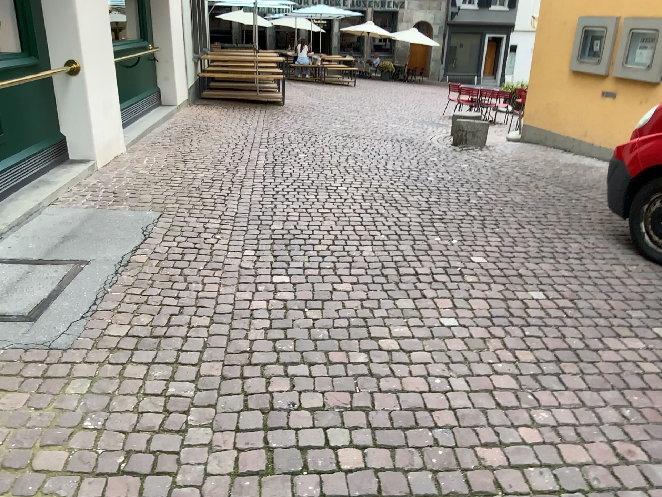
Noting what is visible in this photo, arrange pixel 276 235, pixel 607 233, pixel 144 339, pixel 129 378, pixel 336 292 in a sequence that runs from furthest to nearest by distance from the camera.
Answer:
pixel 607 233
pixel 276 235
pixel 336 292
pixel 144 339
pixel 129 378

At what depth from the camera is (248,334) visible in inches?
112

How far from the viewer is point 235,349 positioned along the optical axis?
269 cm

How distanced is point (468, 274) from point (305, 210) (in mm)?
1635

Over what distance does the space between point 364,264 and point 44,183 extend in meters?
2.95

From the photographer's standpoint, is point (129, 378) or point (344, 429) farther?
point (129, 378)

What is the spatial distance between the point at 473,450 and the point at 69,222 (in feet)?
10.9

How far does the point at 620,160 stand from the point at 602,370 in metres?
2.16

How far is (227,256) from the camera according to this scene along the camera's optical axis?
3779 millimetres

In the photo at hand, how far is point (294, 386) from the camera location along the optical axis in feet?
8.00

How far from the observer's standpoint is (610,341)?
3.00 metres

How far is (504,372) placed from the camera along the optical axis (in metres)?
2.62

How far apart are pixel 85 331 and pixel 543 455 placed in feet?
7.06

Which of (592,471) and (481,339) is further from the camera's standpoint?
(481,339)

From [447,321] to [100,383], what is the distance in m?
1.79

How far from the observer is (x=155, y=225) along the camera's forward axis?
422 cm

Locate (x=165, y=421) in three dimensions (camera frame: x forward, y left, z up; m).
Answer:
(2.17, 0.63, -0.68)

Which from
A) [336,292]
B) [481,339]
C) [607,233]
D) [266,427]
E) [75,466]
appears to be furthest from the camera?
[607,233]

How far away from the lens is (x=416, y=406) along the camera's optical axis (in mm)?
2340

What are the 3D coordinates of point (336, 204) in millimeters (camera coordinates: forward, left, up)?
(4926, -95, 397)

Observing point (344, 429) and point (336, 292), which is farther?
point (336, 292)

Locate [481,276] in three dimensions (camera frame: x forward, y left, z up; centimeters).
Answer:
(366, -103, -19)

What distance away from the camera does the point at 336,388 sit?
7.98 ft
